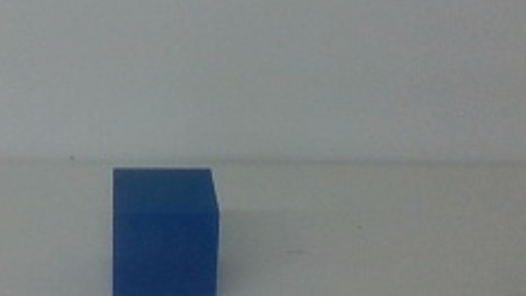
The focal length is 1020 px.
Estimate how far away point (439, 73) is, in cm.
62.9
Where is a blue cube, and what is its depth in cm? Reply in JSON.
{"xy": [165, 238], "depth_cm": 47.8}
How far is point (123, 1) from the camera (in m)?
0.612
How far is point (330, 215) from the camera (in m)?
0.587
